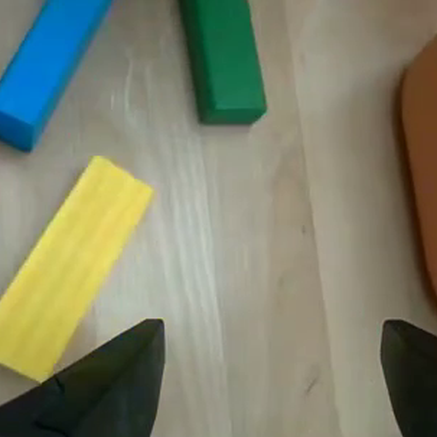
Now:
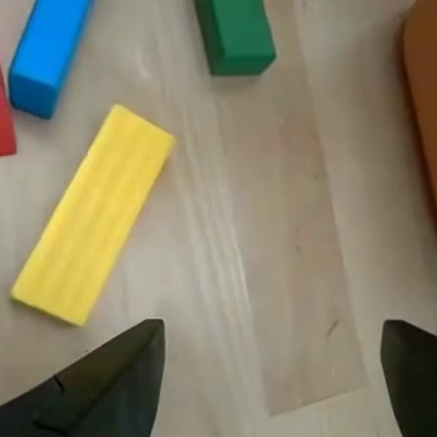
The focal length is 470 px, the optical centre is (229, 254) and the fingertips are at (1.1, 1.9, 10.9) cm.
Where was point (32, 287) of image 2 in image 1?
out of view
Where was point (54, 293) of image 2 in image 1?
[17, 348]
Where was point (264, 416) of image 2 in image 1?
out of view
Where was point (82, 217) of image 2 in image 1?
[52, 269]
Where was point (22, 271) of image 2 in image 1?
out of view
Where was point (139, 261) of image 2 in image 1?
[110, 313]
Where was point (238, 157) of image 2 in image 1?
[223, 208]
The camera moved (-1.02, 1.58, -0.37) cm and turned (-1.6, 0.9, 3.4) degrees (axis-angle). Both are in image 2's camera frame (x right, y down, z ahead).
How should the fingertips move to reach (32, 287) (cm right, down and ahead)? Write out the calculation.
In image 1: out of view, so can't triangulate
Estimated depth ≈ 14.0 cm
Right of the camera = (x - centre x) · depth / focal length = (32 - 229) · 14.0 / 470 = -5.9 cm
Down from the camera = (y - centre y) · depth / focal length = (287 - 254) · 14.0 / 470 = 1.0 cm
Offset = (right, down, depth) - fingertips = (-5.9, 1.0, 14.0) - (1.1, 1.9, 10.9) = (-7.0, -0.9, 3.1) cm
Between the fingers? no
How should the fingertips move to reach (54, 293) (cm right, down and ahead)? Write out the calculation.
In image 1: (17, 348)
Lens distortion: small
Without the rotation = (17, 348) rotated by (1.6, -0.9, -3.4) degrees = (15, 348)
Parallax in y = 348 - 293 = 55 px
Pixels from centre = 348 - 254 = 94 px
Depth = (focal length · move down - pixels from centre · move ahead) / parallax = (470 · 1.58 - 94 · (-0.37)) / 55 = (742.6 - (-34.78)) / 55 = 777.38 / 55 = 14.1 cm
Right of the camera = (x - centre x) · depth / focal length = (54 - 229) · 14.1 / 470 = -5.2 cm
Down from the camera = (y - centre y) · depth / focal length = (293 - 254) · 14.1 / 470 = 1.2 cm
Offset = (right, down, depth) - fingertips = (-5.2, 1.2, 14.1) - (1.1, 1.9, 10.9) = (-6.3, -0.7, 3.2) cm
Between the fingers? no
